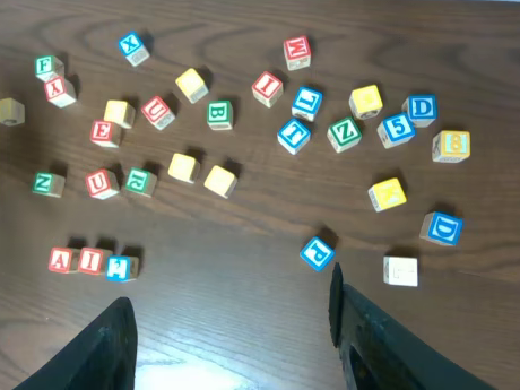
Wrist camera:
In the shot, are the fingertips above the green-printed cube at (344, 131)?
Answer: no
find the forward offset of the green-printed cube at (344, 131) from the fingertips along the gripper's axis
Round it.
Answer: 36 centimeters
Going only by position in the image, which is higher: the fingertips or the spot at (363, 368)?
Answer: the fingertips
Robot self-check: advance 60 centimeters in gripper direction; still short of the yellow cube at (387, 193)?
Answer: no
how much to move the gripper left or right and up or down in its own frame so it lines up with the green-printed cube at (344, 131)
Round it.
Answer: right by 14 centimeters, down by 6 centimeters
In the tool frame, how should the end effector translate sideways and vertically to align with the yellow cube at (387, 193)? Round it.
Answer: right by 19 centimeters, down by 12 centimeters
